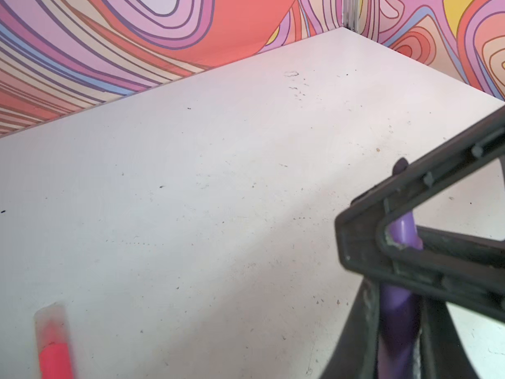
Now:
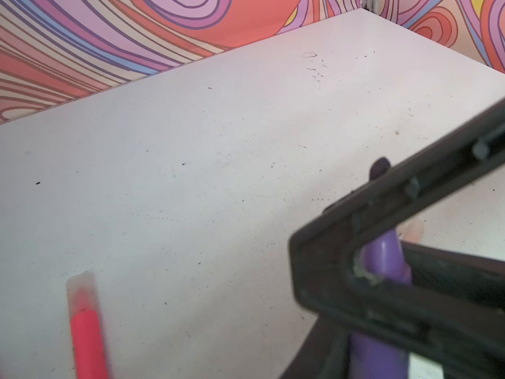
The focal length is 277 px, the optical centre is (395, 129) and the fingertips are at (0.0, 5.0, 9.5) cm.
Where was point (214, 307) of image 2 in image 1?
[193, 332]
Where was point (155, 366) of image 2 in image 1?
out of view
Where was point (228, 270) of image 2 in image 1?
[207, 293]
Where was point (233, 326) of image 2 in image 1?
[213, 351]
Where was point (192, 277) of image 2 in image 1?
[170, 303]
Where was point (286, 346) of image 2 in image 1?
[267, 368]
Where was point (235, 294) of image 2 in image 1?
[215, 318]
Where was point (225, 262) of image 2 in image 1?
[205, 285]
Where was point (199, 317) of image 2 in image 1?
[177, 344]
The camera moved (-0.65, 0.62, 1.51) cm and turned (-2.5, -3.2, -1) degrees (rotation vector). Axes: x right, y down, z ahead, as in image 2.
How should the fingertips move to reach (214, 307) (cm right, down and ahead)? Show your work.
Same point in image 1: (193, 332)
Lens distortion: small
Corrected for the turn = (193, 332) rotated by (2.5, 3.2, 1) degrees = (218, 304)
Parallax in x = 218 - 214 = 4 px, too small to triangulate
Estimated depth ≈ 24.8 cm
Right of the camera ≈ -16.2 cm
Down from the camera ≈ 14.9 cm
Offset = (right, down, depth) - fingertips = (-16.2, 14.9, 24.8) - (0.0, 5.0, 9.5) = (-16.2, 9.9, 15.3) cm
Is that point where the fingertips would close? no
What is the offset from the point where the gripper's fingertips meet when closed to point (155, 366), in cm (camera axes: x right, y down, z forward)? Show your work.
Same point in image 1: out of view, so can't triangulate
Estimated depth ≈ 21.5 cm
Right of the camera ≈ -18.7 cm
Down from the camera ≈ 17.3 cm
Offset = (right, down, depth) - fingertips = (-18.7, 17.3, 21.5) - (0.0, 5.0, 9.5) = (-18.7, 12.3, 12.0) cm
Is that point where the fingertips would close? no
